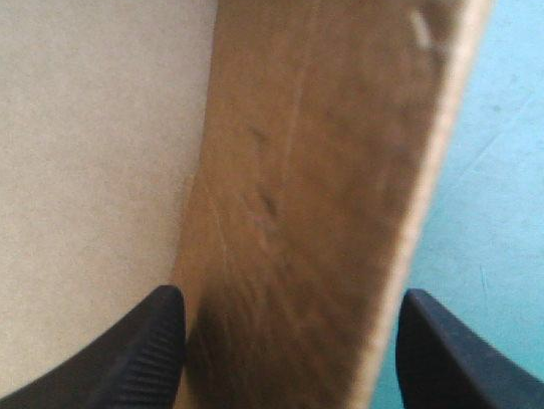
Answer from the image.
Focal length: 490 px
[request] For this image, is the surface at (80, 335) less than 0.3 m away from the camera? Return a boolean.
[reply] true
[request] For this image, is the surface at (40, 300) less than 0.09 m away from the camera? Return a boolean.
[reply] false
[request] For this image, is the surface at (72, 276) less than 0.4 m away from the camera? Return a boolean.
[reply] true
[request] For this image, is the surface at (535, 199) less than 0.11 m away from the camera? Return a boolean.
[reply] false
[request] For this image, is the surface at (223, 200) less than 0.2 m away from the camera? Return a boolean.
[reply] true
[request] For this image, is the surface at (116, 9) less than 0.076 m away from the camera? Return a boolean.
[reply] false
